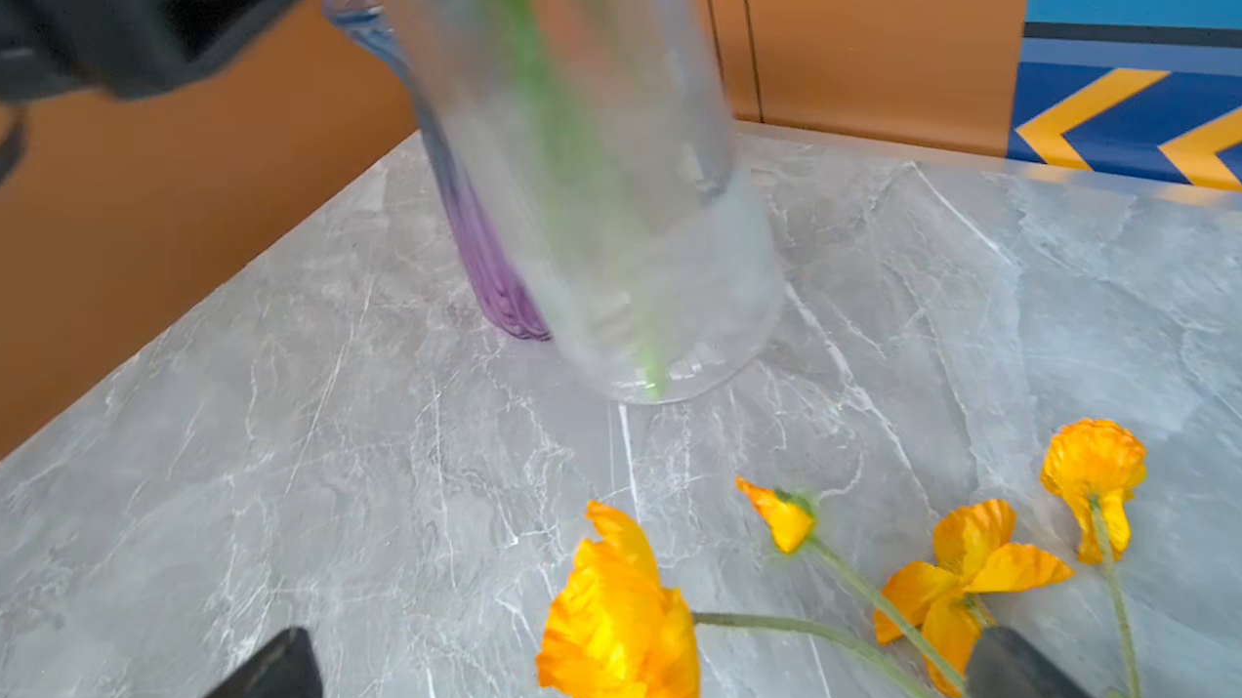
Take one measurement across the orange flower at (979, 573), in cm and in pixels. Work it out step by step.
True size ≈ 4.8 cm
Edges: (922, 630), (1012, 542)
Size in the image = √((1012 - 922)² + (630 - 542)²) = 126 px
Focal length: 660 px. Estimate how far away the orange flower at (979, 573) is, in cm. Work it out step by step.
Distance from the camera = focal length · true size / size in the image = 660 · 4.8 / 126 = 25.1 cm
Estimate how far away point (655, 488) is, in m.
0.347
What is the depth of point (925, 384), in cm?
34.9
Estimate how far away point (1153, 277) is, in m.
0.359
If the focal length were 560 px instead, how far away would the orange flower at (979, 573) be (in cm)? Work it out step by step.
Distance from the camera = focal length · true size / size in the image = 560 · 4.8 / 126 = 21.3 cm
